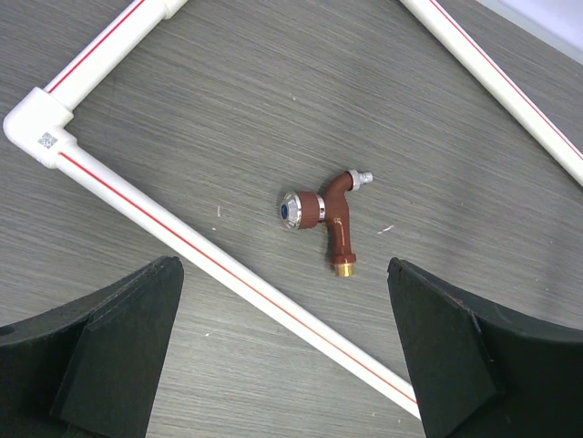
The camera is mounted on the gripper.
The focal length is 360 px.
If I drag the copper faucet at 332,214 straight toward the white floor pipe at 228,274, which way does it move in the image, left or right? left
Setting something down next to the white floor pipe at 228,274 but not between the copper faucet at 332,214 and the white floor pipe at 228,274, which side of the white floor pipe at 228,274 should it go, right or left? left
